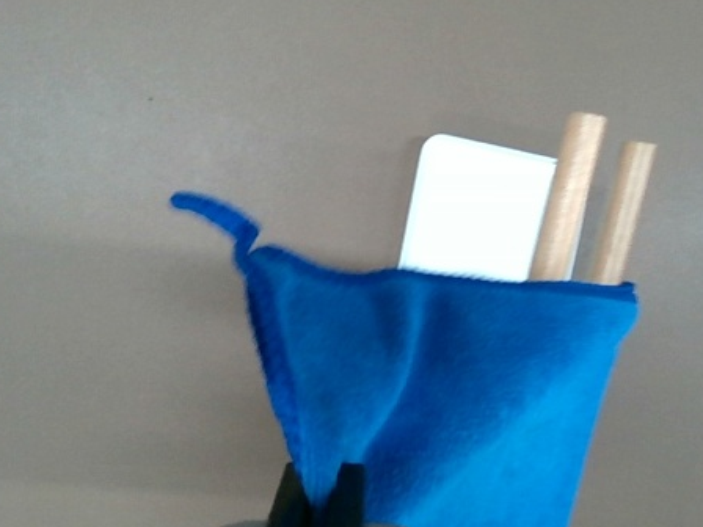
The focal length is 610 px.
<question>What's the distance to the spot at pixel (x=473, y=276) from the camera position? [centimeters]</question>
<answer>36.4 cm</answer>
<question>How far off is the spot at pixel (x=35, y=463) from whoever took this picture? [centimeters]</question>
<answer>35.2 cm</answer>
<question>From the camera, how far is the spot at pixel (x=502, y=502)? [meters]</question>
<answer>0.172 m</answer>
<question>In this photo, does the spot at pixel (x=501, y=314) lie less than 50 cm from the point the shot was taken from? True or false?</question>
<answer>True</answer>
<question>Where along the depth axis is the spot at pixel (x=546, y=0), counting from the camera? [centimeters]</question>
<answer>36.9 cm</answer>
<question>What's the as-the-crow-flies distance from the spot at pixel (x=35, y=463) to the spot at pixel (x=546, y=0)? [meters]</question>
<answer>0.409 m</answer>
